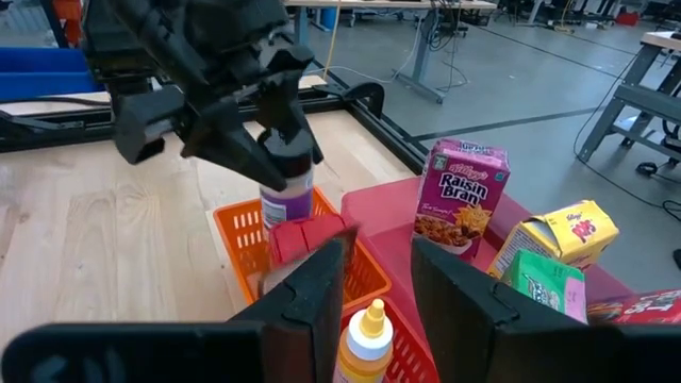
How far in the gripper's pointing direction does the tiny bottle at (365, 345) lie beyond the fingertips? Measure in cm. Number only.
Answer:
6.0
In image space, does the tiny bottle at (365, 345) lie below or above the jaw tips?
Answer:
Below
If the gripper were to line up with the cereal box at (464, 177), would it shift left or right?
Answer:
right
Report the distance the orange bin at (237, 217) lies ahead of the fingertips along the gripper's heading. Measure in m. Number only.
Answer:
0.221
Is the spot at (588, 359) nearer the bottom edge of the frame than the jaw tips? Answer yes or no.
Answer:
Yes
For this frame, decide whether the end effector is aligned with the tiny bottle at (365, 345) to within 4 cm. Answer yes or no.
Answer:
No
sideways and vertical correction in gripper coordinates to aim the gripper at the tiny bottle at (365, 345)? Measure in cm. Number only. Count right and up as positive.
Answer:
[0.3, -9.7]
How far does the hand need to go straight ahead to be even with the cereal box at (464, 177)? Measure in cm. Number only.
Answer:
22.2
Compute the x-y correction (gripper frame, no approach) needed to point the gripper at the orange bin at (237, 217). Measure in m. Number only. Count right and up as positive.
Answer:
[-0.116, -0.090]
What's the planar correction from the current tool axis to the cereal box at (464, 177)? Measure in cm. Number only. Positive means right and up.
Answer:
[10.8, -4.7]
